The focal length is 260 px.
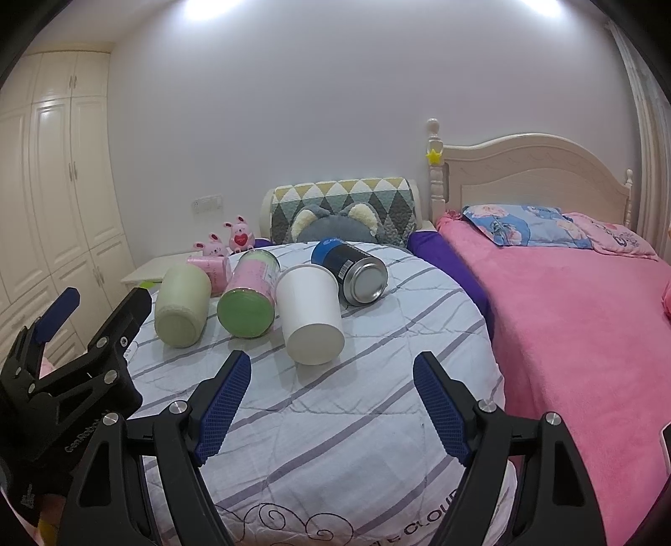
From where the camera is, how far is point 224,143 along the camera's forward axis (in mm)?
1189

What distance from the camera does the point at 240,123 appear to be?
112.6cm

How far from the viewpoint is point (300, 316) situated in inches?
8.54

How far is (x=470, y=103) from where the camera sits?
90.0 centimetres

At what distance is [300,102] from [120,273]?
177.5 cm

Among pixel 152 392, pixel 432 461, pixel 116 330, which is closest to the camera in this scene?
pixel 116 330

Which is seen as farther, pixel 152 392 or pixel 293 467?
pixel 152 392

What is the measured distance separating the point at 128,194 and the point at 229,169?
3.150 ft

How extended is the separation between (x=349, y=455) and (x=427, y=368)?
0.315 ft

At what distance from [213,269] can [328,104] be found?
1.101 metres

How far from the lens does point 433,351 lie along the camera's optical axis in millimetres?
226

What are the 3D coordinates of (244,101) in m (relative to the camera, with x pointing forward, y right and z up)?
(1.062, -0.461, 0.990)

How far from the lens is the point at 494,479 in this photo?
41mm

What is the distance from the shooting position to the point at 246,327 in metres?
0.275

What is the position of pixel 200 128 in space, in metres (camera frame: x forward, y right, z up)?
(1.152, -0.753, 0.920)

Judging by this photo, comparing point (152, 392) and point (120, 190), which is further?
point (120, 190)

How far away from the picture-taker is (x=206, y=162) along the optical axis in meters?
1.254

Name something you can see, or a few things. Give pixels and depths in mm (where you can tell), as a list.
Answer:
- striped quilt (344, 424): 169 mm
- pink bed (587, 319)
- small pink cup (210, 269)
- pale green cup (183, 307): 256 mm
- patterned cushion (340, 206): 1090 mm
- white paper cup (310, 315): 216 mm
